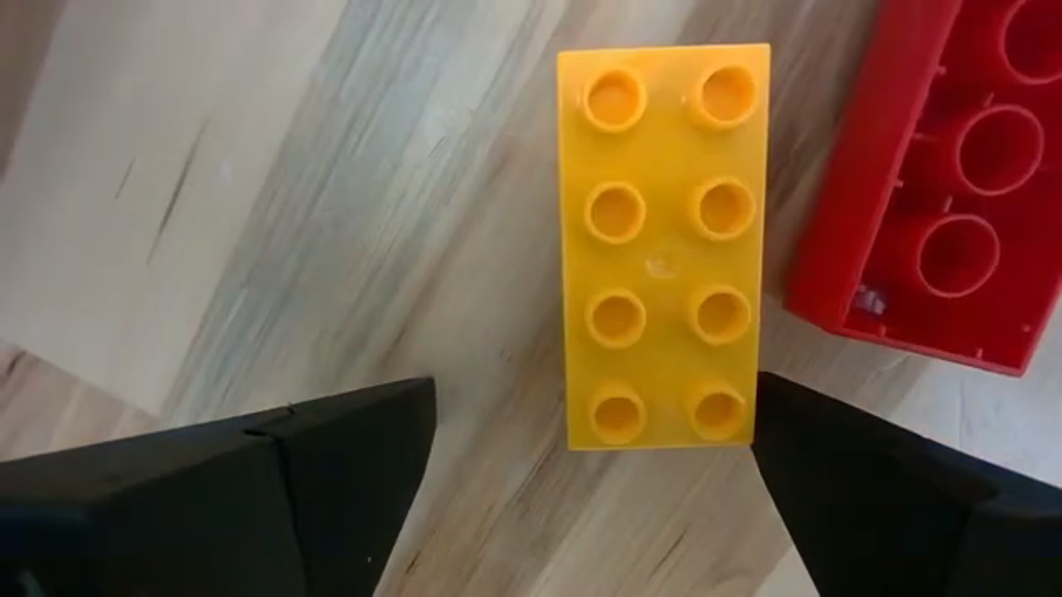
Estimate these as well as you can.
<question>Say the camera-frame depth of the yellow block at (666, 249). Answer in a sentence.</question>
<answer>In this image, the depth of the yellow block at (666, 249) is roughly 8.0 cm.</answer>
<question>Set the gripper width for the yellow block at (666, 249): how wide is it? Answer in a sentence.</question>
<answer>The real width of the yellow block at (666, 249) is roughly 3.0 cm.</answer>
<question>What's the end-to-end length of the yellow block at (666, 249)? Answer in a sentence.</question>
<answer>Taking its longest dimension, the yellow block at (666, 249) measures about 6.0 cm.</answer>
